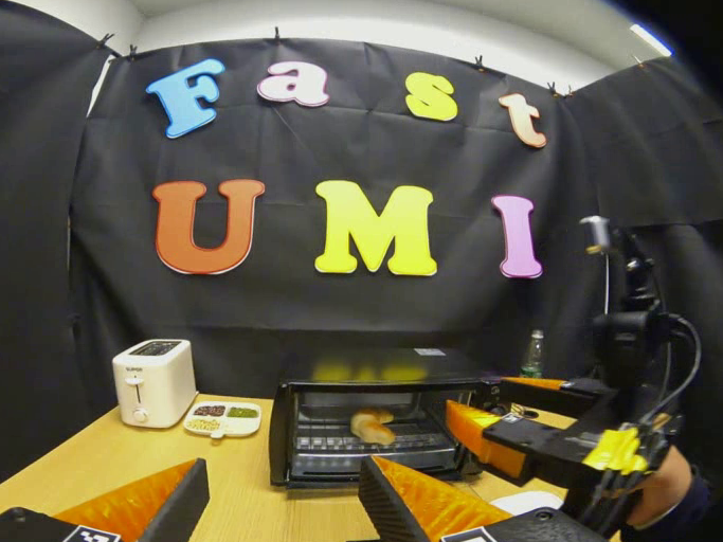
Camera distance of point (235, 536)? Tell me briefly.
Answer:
Relative to the camera, point (235, 536) sits at a depth of 271 millimeters.
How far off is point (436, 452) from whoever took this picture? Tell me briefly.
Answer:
The depth of point (436, 452) is 462 millimeters.
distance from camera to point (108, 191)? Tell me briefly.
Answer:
The range from the camera to point (108, 191) is 782 millimeters.
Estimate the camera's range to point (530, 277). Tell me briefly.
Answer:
Along the camera's viewing axis, point (530, 277) is 1016 millimeters out.
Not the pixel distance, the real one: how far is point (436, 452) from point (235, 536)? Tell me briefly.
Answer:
As the crow flies, point (436, 452) to point (235, 536) is 337 millimeters.
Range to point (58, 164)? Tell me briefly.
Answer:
Seen from the camera, point (58, 164) lies at a depth of 644 millimeters.
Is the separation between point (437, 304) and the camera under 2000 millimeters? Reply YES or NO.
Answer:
YES
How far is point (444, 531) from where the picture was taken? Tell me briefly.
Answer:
The z-distance from the camera to point (444, 531) is 71 millimeters.
